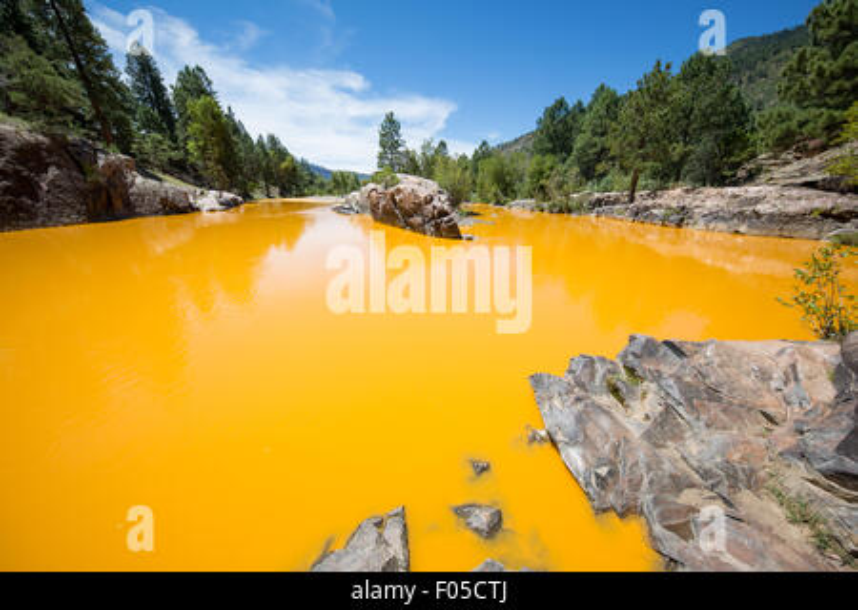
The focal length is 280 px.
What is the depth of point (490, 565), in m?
1.652
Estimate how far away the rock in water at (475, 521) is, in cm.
194.0
